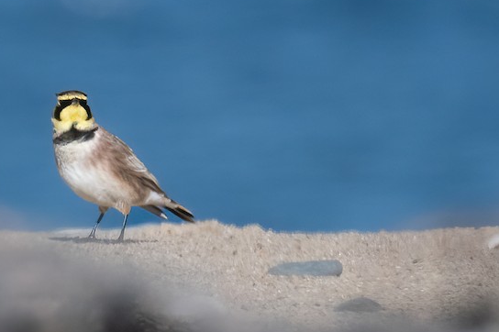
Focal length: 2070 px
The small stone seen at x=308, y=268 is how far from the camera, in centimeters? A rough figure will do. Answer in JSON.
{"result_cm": 175}
